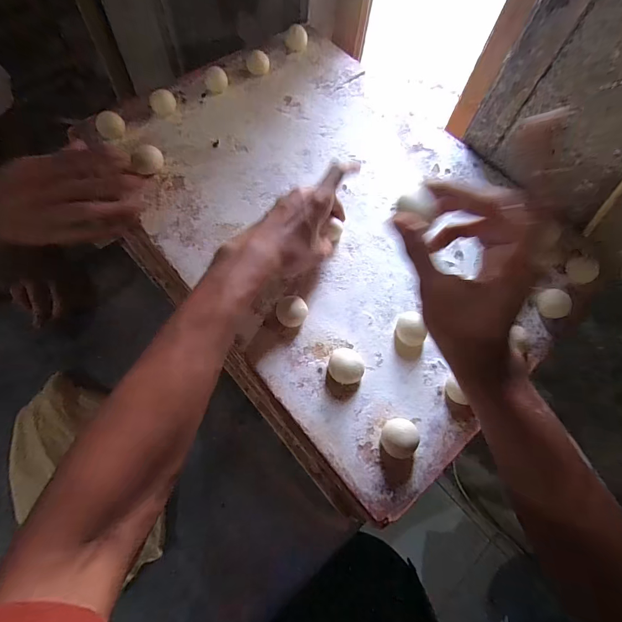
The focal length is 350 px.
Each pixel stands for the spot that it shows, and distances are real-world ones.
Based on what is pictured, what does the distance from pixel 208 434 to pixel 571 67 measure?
0.633 m

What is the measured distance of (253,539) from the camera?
1.690 ft

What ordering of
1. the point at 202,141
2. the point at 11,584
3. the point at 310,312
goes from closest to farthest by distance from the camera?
the point at 11,584
the point at 310,312
the point at 202,141

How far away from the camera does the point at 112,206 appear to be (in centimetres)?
41.5

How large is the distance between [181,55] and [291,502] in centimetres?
110.2

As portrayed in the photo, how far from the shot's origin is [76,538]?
0.655ft

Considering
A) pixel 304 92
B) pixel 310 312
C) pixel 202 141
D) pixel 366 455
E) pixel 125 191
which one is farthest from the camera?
pixel 304 92

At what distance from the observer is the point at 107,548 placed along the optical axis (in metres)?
0.211

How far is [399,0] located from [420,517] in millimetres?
1430

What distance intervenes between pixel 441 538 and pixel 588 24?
137.1cm

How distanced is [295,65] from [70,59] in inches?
67.96

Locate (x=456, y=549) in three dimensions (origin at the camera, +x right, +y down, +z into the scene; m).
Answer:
(0.482, 0.792, 1.167)

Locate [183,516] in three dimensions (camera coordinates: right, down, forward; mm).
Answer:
(-176, 285, 489)

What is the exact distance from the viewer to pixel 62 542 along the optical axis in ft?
0.641

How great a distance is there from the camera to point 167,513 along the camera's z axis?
0.479m

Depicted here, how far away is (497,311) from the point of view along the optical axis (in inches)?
9.08

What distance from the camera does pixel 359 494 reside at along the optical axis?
12.33 inches

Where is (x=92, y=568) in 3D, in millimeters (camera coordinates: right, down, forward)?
(-126, 148, 202)

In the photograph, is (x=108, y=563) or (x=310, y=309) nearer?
(x=108, y=563)

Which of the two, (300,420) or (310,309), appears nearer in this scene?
(300,420)

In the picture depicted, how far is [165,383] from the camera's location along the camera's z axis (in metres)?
0.247

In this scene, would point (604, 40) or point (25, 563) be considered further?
point (604, 40)

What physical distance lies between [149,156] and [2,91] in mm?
372
